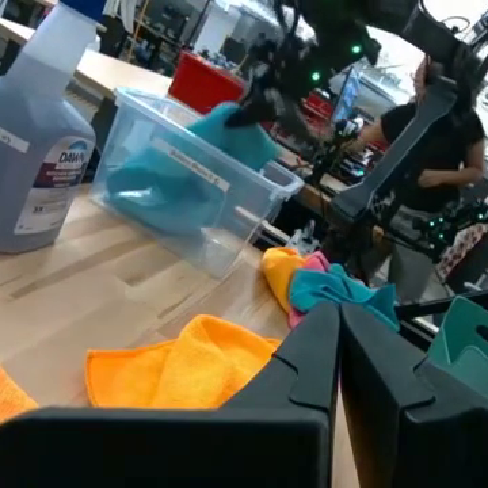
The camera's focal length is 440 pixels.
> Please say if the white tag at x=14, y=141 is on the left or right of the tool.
Hmm, left.
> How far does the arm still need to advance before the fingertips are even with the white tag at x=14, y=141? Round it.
Still 0.26 meters.
